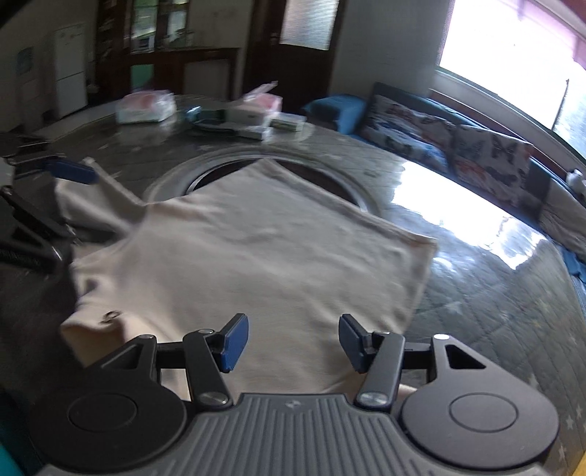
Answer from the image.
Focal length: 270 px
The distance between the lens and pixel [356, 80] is 181 cm.
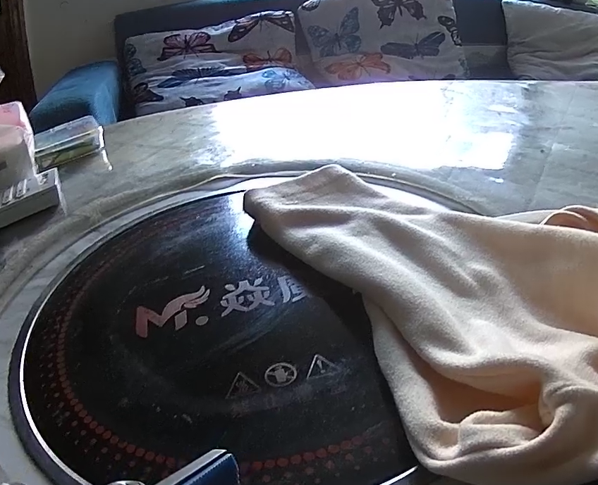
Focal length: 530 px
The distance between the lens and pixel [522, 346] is 17 cm.
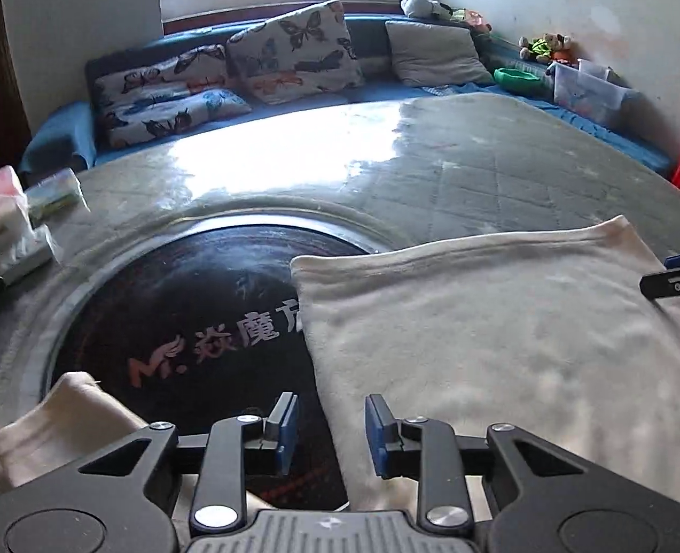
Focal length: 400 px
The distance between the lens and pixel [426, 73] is 195 cm.
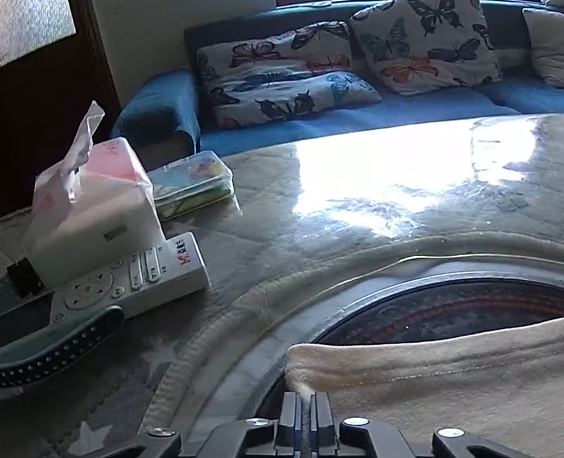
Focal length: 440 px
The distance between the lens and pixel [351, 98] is 153 cm.
